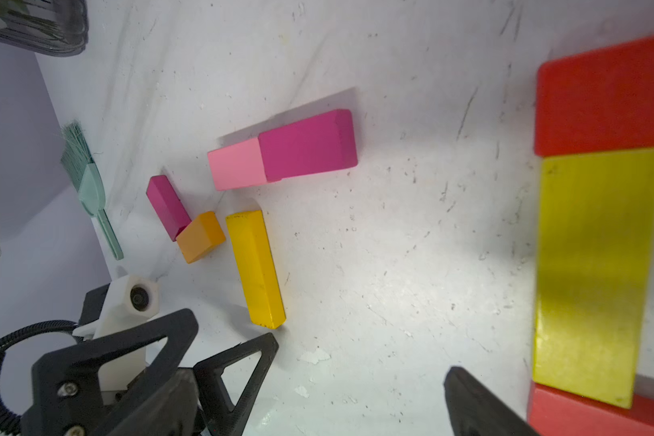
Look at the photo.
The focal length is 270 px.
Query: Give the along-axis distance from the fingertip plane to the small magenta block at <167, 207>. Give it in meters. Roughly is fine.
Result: about 0.19 meters
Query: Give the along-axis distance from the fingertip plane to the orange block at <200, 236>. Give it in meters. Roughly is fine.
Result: about 0.16 meters
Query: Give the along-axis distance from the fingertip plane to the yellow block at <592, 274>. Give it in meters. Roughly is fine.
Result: about 0.02 meters
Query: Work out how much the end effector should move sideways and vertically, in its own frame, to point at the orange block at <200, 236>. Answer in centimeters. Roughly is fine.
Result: left: 11 centimeters, down: 3 centimeters
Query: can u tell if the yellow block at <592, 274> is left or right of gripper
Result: right
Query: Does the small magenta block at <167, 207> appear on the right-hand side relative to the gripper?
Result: no
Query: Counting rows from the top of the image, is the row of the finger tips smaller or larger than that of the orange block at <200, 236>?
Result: larger
